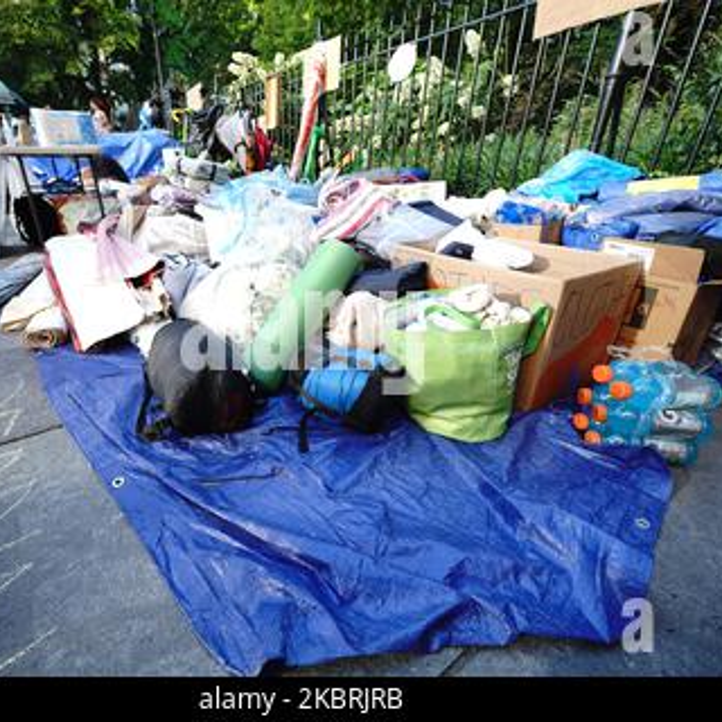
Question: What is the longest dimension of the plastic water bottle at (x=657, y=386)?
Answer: 22.5 cm.

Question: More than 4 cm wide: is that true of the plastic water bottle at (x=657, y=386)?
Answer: Yes.

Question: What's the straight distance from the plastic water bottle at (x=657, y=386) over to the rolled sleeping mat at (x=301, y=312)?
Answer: 66.4 cm.

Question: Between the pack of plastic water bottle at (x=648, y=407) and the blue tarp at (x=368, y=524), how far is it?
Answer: 54.2 cm.

